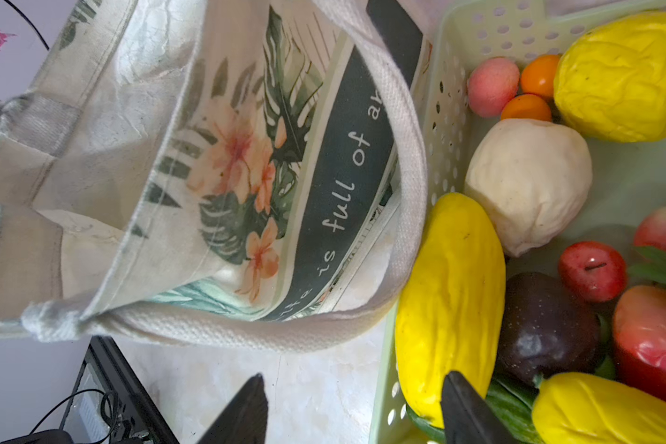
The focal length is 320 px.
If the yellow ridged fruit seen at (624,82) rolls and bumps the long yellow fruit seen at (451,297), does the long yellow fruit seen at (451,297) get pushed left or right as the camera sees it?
left
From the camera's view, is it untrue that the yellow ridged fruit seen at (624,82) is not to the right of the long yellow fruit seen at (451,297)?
yes
